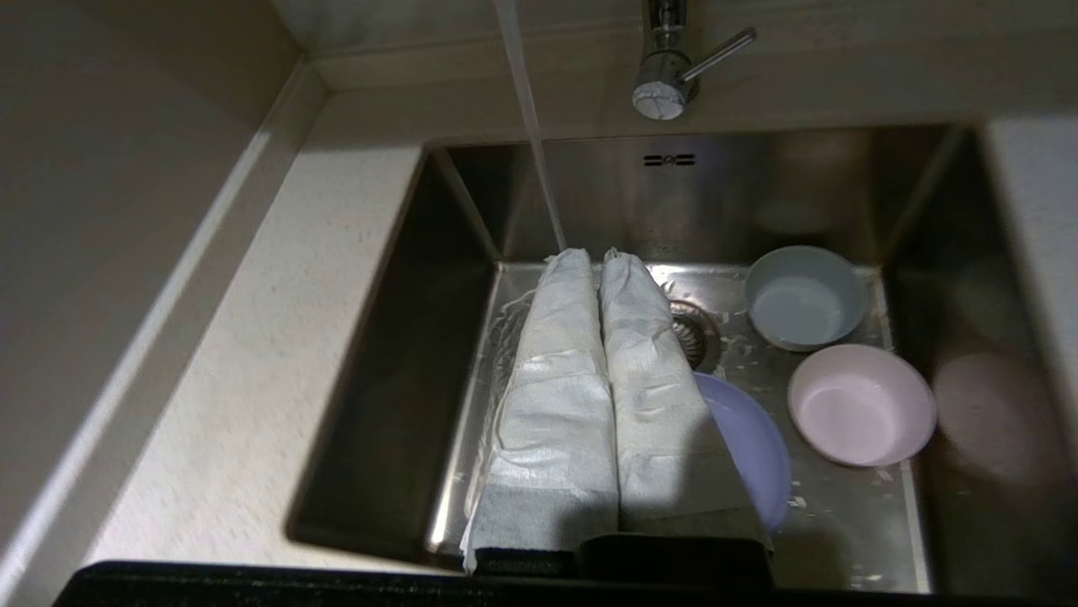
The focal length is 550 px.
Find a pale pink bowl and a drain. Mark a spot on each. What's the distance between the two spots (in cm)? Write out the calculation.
Pale pink bowl: pixel (862, 403), depth ≈ 53.9 cm
Drain: pixel (694, 327), depth ≈ 63.4 cm
Gap in the image plane ≈ 16.0 cm
Depth gap = 63.4 - 53.9 = 9.5 cm
Total distance = sqrt(gap in the image plane^2 + depth gap^2) = sqrt(16.0^2 + 9.5^2) = 18.6 cm
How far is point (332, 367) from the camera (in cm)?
44.9
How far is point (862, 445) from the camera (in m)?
0.515
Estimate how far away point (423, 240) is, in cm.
56.2
